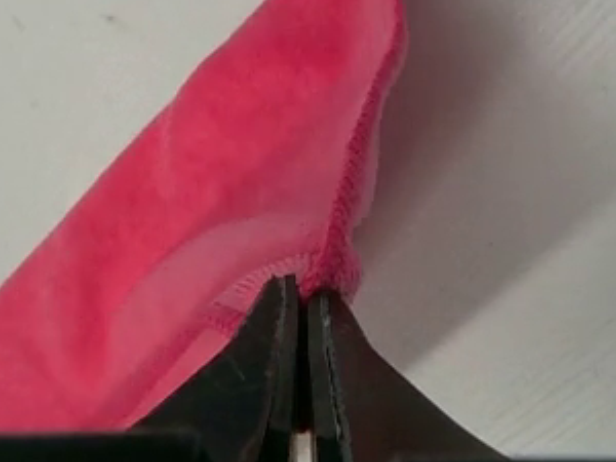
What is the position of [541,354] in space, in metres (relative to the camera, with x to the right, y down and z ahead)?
(0.093, 0.049, 0.323)

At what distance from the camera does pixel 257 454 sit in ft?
0.242

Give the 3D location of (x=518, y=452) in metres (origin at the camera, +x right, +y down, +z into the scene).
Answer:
(0.087, 0.091, 0.335)

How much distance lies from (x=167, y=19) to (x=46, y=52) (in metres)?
0.076

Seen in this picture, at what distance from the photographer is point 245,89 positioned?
306 mm

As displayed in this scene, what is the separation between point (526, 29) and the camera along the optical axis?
0.991ft

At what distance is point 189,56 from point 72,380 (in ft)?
0.562

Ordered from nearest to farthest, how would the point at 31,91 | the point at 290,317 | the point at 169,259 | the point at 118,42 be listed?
1. the point at 290,317
2. the point at 169,259
3. the point at 118,42
4. the point at 31,91

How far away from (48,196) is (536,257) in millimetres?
249

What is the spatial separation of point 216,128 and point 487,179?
0.356 ft

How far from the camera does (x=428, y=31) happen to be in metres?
0.319

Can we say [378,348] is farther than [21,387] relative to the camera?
No

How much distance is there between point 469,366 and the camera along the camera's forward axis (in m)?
0.338

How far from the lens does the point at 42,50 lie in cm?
40.5

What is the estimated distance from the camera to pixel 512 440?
33.6 cm

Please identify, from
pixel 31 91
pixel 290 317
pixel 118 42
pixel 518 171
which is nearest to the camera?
pixel 290 317

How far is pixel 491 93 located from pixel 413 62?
0.112 feet

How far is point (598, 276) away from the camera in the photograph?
308mm

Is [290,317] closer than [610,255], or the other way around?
[290,317]

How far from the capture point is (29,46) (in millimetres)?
408

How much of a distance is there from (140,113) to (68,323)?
108 millimetres

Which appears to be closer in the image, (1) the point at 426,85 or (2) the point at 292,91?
(2) the point at 292,91

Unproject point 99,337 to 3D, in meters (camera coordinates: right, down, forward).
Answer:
(-0.099, 0.051, 0.387)
